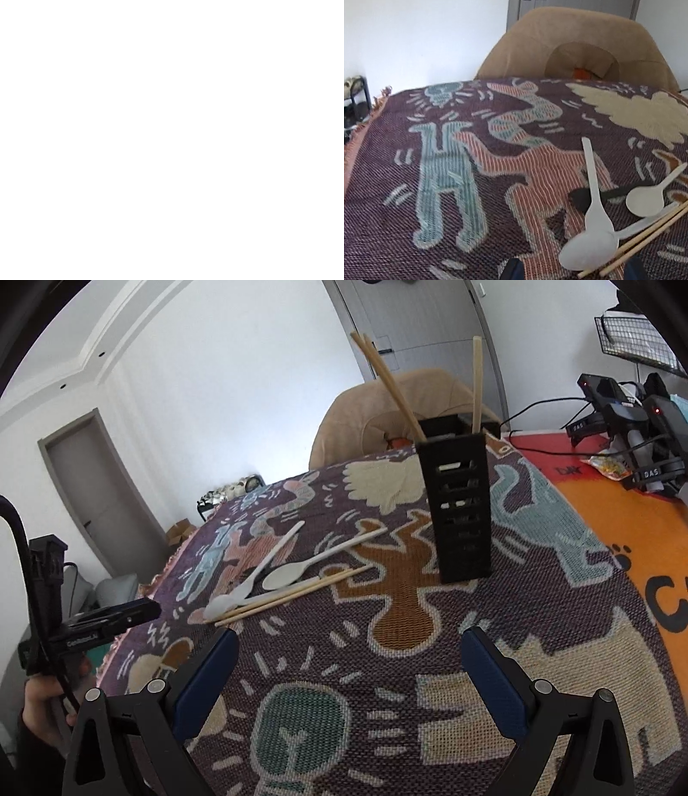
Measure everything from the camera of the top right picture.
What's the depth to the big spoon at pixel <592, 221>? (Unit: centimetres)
21.0 cm.
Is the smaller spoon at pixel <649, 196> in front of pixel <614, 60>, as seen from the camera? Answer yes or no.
yes
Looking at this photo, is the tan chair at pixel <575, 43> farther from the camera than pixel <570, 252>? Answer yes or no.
yes
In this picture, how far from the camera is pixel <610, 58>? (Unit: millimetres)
Roughly 695 mm from the viewpoint.
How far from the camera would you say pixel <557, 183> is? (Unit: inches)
That's 10.3 in.
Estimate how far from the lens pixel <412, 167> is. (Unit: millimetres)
288 mm or so.
